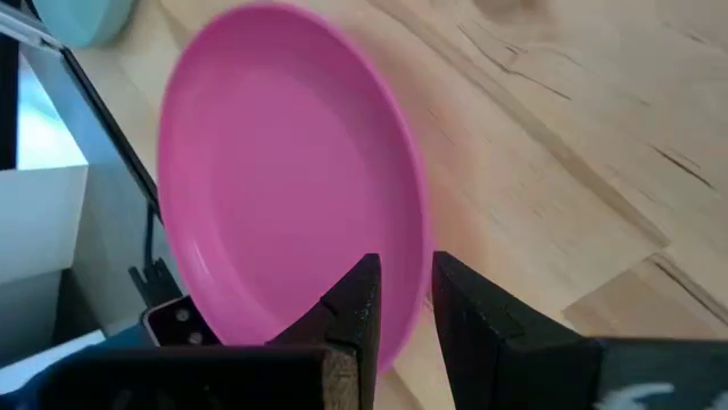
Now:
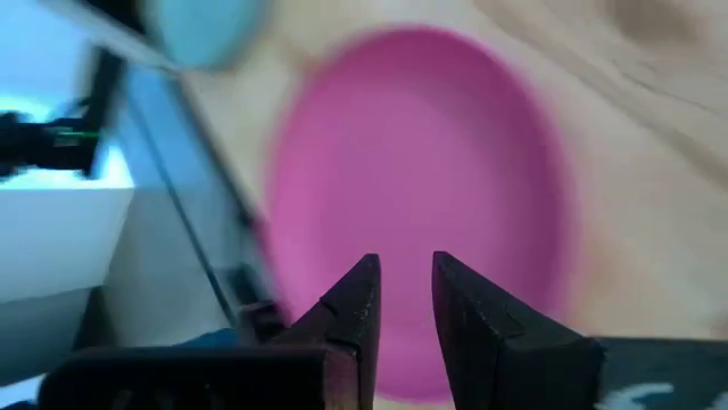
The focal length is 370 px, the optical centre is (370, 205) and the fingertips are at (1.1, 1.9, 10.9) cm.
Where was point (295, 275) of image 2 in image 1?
[201, 273]
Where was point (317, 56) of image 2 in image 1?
[195, 31]
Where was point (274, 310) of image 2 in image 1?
[185, 310]
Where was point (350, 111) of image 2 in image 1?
[230, 95]
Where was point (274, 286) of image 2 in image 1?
[184, 285]
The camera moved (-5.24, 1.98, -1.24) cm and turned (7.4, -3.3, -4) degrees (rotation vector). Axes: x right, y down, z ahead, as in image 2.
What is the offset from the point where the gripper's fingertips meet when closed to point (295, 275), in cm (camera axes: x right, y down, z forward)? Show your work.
In image 1: (201, 273)
Lens distortion: small
Without the rotation = (201, 273) rotated by (-7.4, 3.3, 4) degrees = (215, 310)
Disparity in x = 215 - 295 = -80 px
Pixels from centre = 215 - 370 = -155 px
Depth = (focal length * move right - pixels from centre * move ahead) / disparity = (370 * (-5.24) - (-155) * (-1.24)) / (-80) = (-1938.8 - 192.2) / (-80) = -2131 / (-80) = 26.6 cm
Right of the camera = (x - centre x) * depth / focal length = (295 - 370) * 26.6 / 370 = -5.4 cm
Down from the camera = (y - centre y) * depth / focal length = (275 - 205) * 26.6 / 370 = 5.0 cm
From the fingertips = (right, down, depth) - fingertips = (-5.4, 5.0, 26.6) - (1.1, 1.9, 10.9) = (-6.5, 3.1, 15.7) cm
Is that point where the fingertips would close? no
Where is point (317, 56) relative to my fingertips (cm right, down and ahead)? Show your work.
In image 1: (195, 31)
Lens distortion: small
Without the rotation = (195, 31) rotated by (-7.4, 3.3, 4) degrees = (238, 80)
Disparity in x = 238 - 317 = -79 px
Pixels from centre = 238 - 370 = -132 px
Depth = (focal length * move right - pixels from centre * move ahead) / disparity = (370 * (-5.24) - (-132) * (-1.24)) / (-79) = (-1938.8 - 163.68) / (-79) = -2102.48 / (-79) = 26.6 cm
Right of the camera = (x - centre x) * depth / focal length = (317 - 370) * 26.6 / 370 = -3.8 cm
Down from the camera = (y - centre y) * depth / focal length = (56 - 205) * 26.6 / 370 = -10.7 cm
From the fingertips = (right, down, depth) - fingertips = (-3.8, -10.7, 26.6) - (1.1, 1.9, 10.9) = (-4.9, -12.6, 15.7) cm
Is that point where the fingertips would close? no
